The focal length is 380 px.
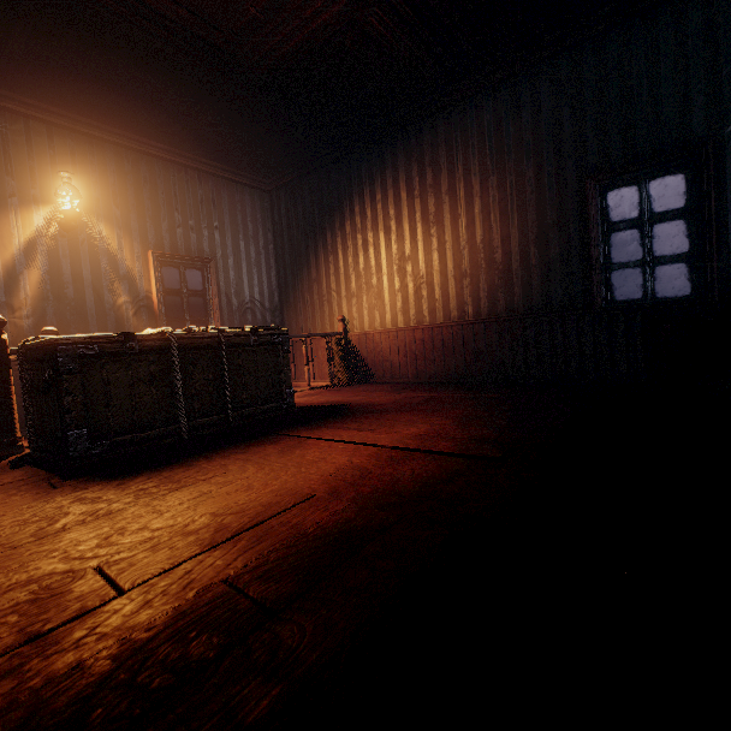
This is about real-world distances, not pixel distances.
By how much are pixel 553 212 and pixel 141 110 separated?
541 centimetres

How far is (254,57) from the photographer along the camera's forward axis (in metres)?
4.25

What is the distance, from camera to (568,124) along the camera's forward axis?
4374mm

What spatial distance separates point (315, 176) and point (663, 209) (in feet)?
39.9

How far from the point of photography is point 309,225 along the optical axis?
697cm

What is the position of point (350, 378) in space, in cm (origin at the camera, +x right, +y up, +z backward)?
(-26, -22, -664)

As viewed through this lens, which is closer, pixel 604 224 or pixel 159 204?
pixel 604 224

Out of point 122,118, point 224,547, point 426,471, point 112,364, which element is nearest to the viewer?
point 224,547

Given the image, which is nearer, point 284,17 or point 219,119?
point 284,17

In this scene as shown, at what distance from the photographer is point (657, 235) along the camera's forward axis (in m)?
12.6

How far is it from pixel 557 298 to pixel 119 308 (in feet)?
19.1

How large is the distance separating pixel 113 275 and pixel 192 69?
2.82m

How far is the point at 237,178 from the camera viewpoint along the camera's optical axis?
6.87 m

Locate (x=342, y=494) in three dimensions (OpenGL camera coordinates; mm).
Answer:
(-108, -593, -1768)

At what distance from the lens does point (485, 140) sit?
16.2 feet

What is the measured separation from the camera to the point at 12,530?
167 centimetres

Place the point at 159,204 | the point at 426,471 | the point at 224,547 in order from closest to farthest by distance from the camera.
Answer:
the point at 224,547
the point at 426,471
the point at 159,204

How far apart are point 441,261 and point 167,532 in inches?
192

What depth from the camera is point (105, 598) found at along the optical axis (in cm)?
114

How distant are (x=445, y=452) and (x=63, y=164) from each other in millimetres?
6001

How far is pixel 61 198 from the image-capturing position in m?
4.90

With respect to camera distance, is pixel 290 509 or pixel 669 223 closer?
pixel 290 509

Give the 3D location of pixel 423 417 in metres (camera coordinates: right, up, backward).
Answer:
(0.50, -0.45, -3.29)
